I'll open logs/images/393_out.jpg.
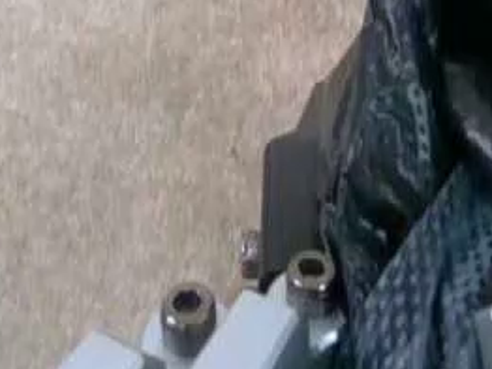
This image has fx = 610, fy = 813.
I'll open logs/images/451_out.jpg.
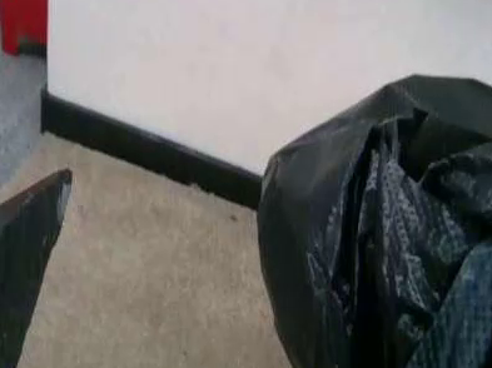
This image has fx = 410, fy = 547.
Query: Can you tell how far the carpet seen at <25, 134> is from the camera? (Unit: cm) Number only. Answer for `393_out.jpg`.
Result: 37.3
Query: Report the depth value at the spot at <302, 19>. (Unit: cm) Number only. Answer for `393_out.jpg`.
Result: 44.6
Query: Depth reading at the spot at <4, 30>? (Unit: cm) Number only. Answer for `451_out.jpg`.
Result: 74.7
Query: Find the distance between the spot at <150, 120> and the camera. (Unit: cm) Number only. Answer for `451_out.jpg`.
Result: 63.1
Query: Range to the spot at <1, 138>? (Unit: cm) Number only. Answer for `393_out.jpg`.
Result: 36.9
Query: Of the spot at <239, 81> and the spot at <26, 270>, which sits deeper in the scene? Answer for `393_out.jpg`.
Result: spot at <239, 81>
